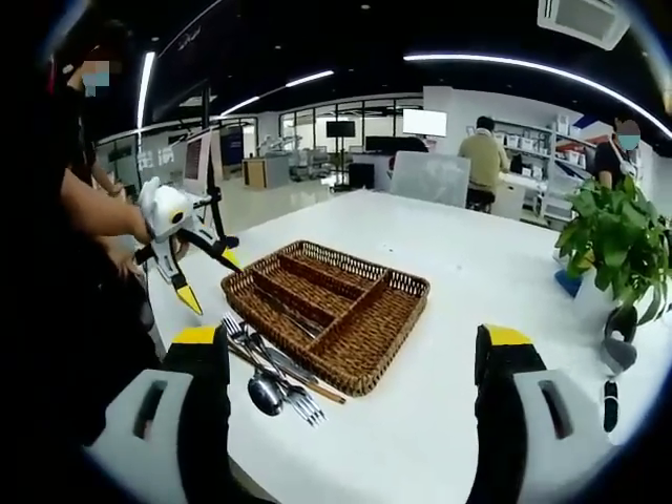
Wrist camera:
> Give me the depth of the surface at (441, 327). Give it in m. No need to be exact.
0.3
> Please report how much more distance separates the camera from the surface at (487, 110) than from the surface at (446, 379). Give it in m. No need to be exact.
3.6
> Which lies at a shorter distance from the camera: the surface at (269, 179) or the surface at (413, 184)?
surface at (413, 184)
